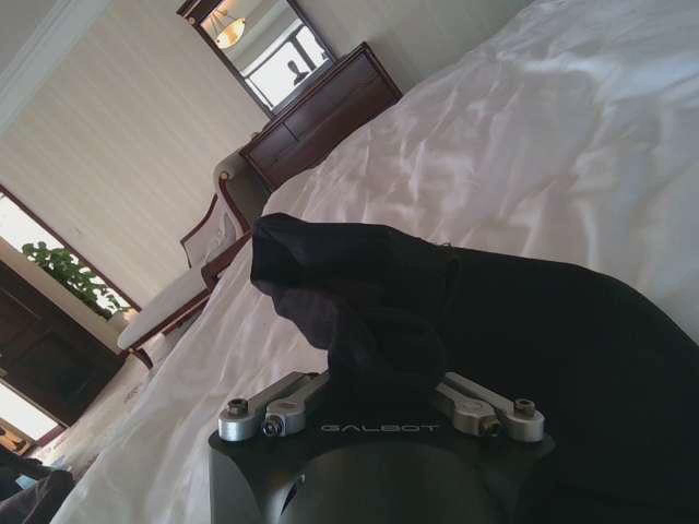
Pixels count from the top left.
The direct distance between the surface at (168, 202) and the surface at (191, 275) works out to eighty-five centimetres.
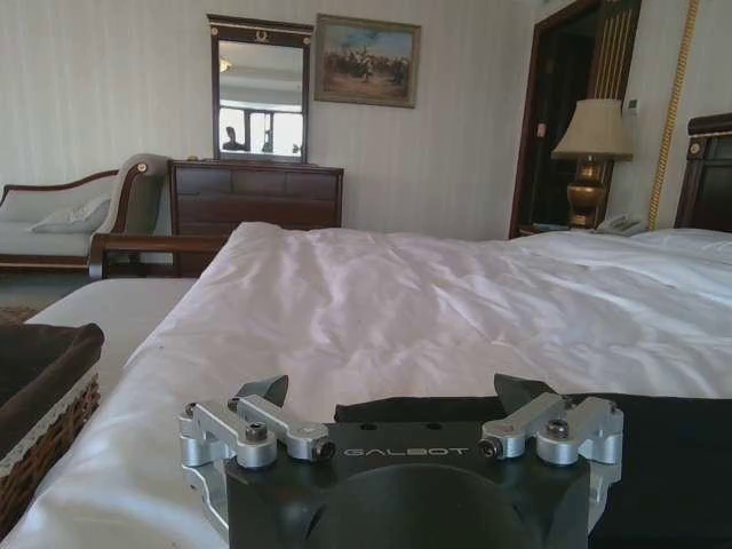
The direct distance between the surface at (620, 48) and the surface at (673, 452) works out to three hundred two centimetres.
